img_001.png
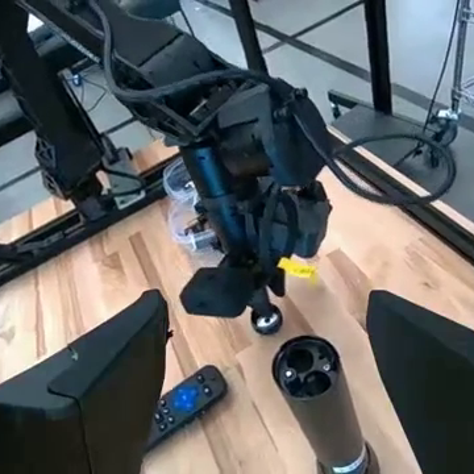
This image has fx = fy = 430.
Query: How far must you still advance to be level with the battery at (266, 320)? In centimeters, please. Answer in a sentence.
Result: The forward distance from the fingertips along the gripper's axis to the battery at (266, 320) is 31.2 centimetres.
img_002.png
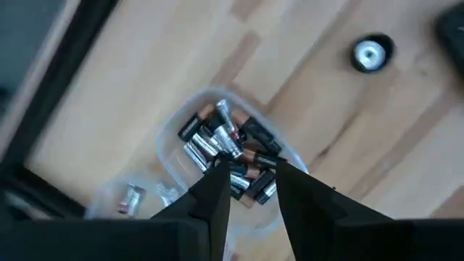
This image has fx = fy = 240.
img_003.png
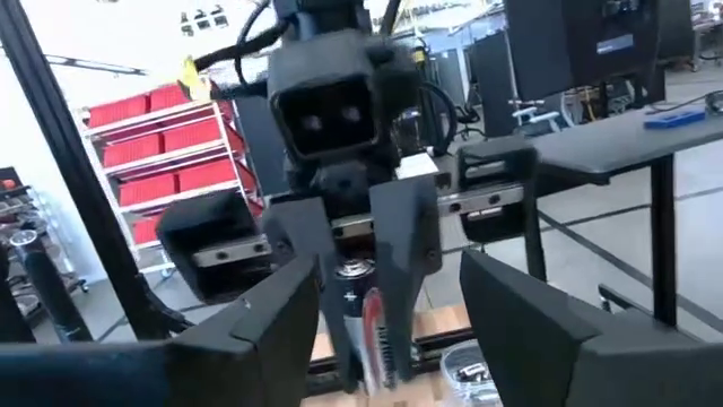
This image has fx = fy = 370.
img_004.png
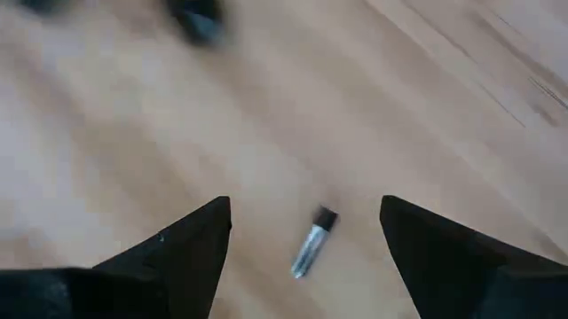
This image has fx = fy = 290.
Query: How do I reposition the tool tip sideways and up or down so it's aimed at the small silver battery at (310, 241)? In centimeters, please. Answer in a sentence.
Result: To face the small silver battery at (310, 241) head-on, the hand should translate 0.9 centimetres right and 6.9 centimetres down.
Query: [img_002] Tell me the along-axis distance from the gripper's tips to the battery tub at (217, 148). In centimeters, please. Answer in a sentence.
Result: The approach-axis offset between the TCP and the battery tub at (217, 148) is 14.1 centimetres.
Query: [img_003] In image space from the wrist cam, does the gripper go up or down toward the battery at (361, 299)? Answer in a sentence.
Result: The gripper, to aim squarely at the battery at (361, 299), must move in the image down.
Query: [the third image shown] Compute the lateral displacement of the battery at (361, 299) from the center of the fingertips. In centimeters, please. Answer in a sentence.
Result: The left/right gap between the gripper fingers and the battery at (361, 299) measures 1.0 centimetres left.
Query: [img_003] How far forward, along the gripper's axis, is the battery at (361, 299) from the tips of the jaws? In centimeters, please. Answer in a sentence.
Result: The approach-axis offset between the TCP and the battery at (361, 299) is 4.3 centimetres.
